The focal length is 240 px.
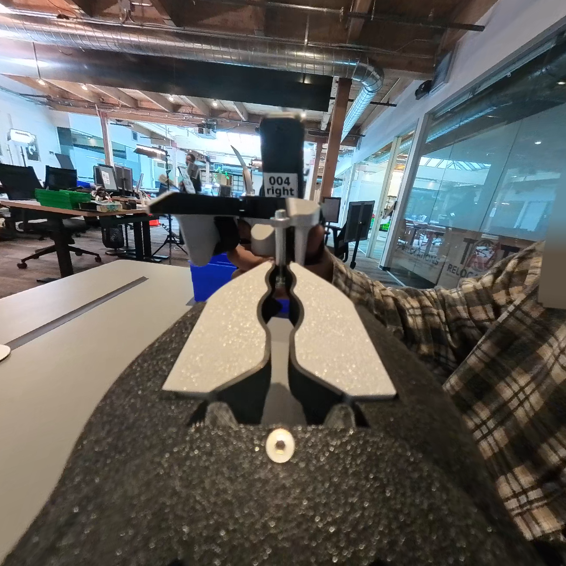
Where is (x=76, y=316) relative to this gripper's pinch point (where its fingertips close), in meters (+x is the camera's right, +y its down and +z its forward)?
(-0.391, 0.074, 0.308)

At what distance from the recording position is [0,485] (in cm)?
20.0

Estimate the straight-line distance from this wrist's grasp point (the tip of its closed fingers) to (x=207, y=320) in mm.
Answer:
67

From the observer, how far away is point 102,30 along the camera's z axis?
3072 mm

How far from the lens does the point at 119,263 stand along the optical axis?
769 mm

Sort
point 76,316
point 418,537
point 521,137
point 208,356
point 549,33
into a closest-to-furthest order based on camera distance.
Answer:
point 418,537 < point 208,356 < point 76,316 < point 549,33 < point 521,137

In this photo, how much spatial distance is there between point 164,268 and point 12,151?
6.171 m

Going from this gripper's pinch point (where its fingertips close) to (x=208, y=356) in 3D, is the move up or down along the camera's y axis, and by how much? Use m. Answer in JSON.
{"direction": "down", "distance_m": 0.032}

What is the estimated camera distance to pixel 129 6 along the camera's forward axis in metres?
3.152

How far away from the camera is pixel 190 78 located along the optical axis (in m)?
3.748

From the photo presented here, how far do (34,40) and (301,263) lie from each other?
18.851 ft

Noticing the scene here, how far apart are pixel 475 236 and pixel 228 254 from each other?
11.179 ft

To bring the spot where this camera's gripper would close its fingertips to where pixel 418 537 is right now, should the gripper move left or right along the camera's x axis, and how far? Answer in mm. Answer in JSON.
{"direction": "right", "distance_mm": 23}

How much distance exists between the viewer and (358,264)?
4452 millimetres

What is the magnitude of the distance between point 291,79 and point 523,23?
2631mm

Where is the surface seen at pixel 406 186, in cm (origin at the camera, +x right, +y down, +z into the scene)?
(198.9, -155.3, 380.9)

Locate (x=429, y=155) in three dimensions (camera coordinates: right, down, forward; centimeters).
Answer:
(229.6, -199.1, 371.7)

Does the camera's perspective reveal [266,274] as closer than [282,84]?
Yes

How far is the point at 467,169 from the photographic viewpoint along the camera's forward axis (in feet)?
9.888

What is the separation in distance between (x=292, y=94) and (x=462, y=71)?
2.206 m

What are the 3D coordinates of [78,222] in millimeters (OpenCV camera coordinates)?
(-2197, -648, 2552)

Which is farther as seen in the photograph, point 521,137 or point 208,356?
point 521,137

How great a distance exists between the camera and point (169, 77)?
3.787 meters

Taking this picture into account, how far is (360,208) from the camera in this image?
180.3cm

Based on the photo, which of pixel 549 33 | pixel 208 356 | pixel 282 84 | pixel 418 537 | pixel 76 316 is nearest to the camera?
pixel 418 537

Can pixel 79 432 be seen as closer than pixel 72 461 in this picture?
No

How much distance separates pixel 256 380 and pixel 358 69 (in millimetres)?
4208
